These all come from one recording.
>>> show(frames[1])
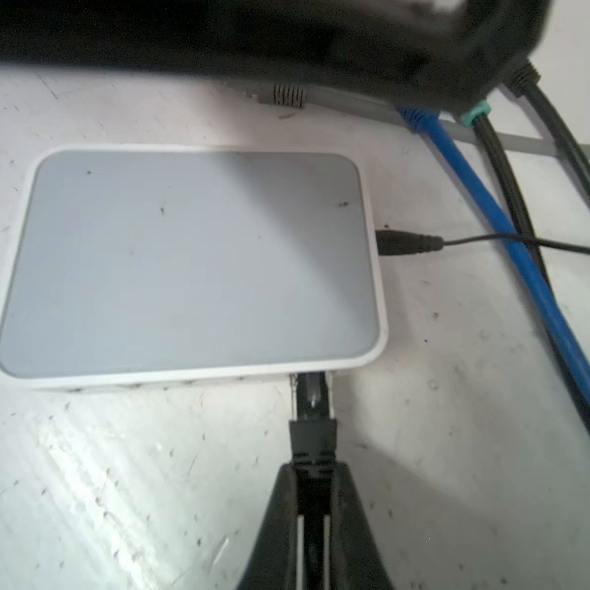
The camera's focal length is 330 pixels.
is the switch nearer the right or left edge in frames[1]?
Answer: Left
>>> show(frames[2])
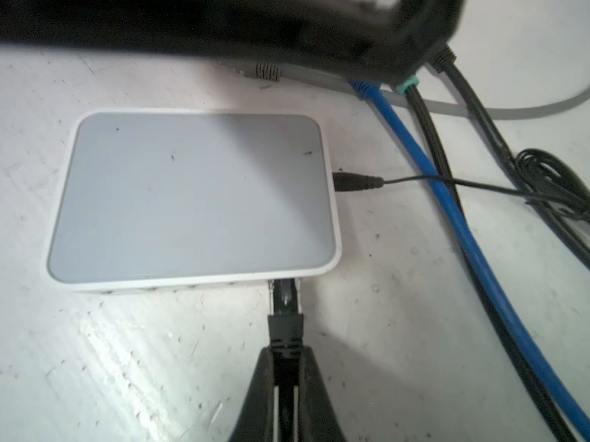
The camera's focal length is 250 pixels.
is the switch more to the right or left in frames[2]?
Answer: Left
